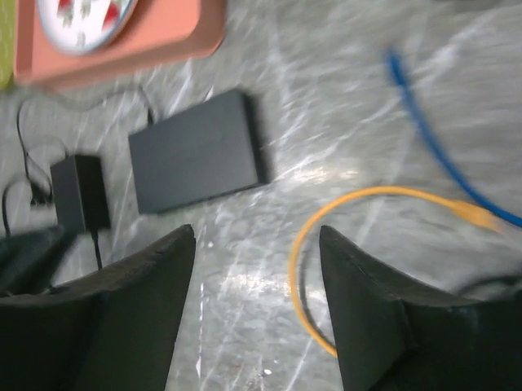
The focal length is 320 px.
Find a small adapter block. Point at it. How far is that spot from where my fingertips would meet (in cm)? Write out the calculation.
Where the fingertips would meet: at (255, 233), depth ≈ 14.9 cm
Small adapter block: at (80, 194), depth ≈ 40.0 cm
Ahead = object depth − fingertip depth = 40.0 − 14.9 = 25.1 cm
Right of the fingertips ≈ -23.0 cm
Down from the fingertips ≈ -1.8 cm
Straight-line distance = √(ahead² + right² + down²) = √(25.1² + (-23.0)² + (-1.8)²) = 34.1 cm
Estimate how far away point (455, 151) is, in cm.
25.3
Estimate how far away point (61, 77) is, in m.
0.44
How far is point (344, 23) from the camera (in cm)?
29.4
